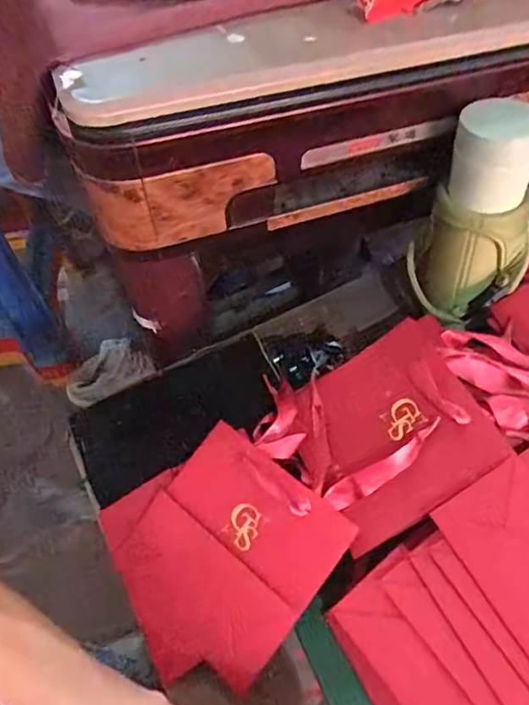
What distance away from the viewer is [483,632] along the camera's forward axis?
13.16 inches

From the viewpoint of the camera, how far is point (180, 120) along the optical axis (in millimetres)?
374

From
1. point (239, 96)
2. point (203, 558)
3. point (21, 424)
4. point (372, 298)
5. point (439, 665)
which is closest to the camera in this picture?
point (439, 665)

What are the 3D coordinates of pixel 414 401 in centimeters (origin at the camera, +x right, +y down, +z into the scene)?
(11.7, 3.8, 41.7)

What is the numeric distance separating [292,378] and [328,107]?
0.820ft

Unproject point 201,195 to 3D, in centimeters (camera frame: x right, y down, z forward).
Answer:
(-4.8, -12.1, 42.4)

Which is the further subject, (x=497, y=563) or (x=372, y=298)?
(x=372, y=298)

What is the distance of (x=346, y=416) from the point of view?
43.9 cm

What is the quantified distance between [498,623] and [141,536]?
26.8 cm

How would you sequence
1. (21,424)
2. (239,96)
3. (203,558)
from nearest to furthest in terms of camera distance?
(239,96) → (203,558) → (21,424)

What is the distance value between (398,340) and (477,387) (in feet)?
0.239

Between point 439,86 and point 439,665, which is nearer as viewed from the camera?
point 439,665

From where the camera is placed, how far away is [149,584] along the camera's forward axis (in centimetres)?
42.8

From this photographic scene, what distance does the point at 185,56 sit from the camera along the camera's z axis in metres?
0.404

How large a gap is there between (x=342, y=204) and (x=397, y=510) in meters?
0.265

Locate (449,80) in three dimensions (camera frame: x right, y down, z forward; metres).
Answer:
(0.146, -0.214, 0.422)

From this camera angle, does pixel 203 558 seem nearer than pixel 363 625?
No

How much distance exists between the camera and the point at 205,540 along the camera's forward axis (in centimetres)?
42.2

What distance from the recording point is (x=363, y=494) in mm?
407

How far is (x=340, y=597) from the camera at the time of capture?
1.261 feet

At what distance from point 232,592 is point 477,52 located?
1.499 ft

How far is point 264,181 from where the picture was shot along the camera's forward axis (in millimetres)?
433

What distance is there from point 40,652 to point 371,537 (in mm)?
223
